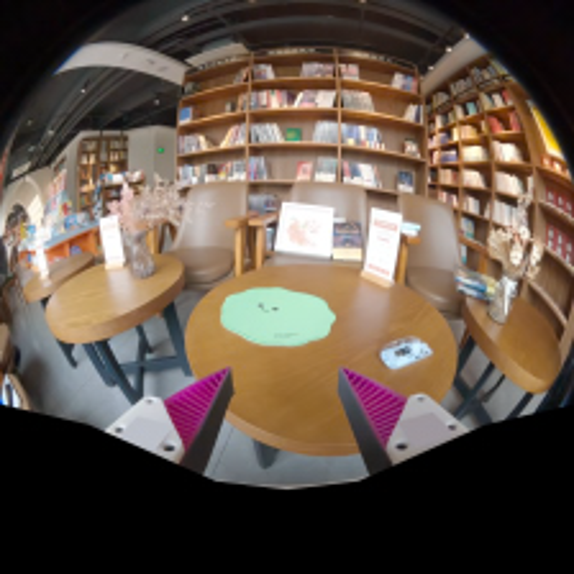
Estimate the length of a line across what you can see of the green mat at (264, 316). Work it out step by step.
Real size ≈ 24.6 cm
Opposite edges: (221, 316), (334, 316)
Size in pixels = 334 - 221 = 113 px
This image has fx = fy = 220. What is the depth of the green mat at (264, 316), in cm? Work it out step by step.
Distance from the camera = focal length × real size / size in pixels = 220 × 24.6 / 113 = 47.9 cm
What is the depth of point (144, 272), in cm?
62.4
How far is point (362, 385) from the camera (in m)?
0.124
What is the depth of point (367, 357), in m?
0.368
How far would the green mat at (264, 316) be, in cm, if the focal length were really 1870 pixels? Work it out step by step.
Distance from the camera = focal length × real size / size in pixels = 1870 × 24.6 / 113 = 407.1 cm
